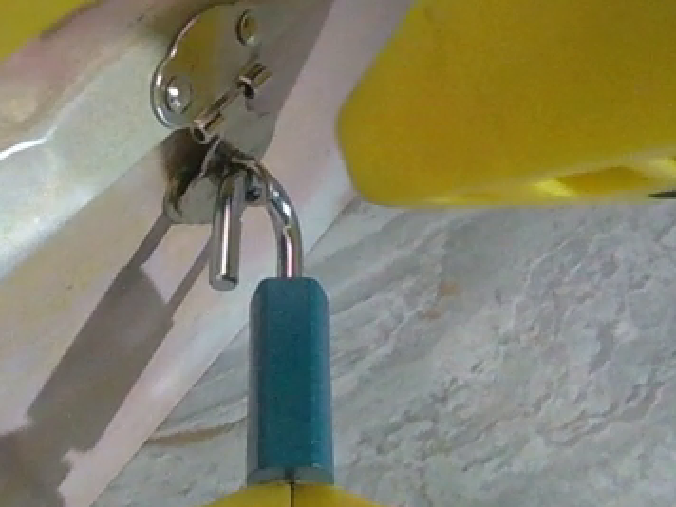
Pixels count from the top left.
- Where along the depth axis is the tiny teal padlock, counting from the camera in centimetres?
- about 9.6 centimetres
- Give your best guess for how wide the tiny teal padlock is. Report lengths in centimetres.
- about 1.1 centimetres
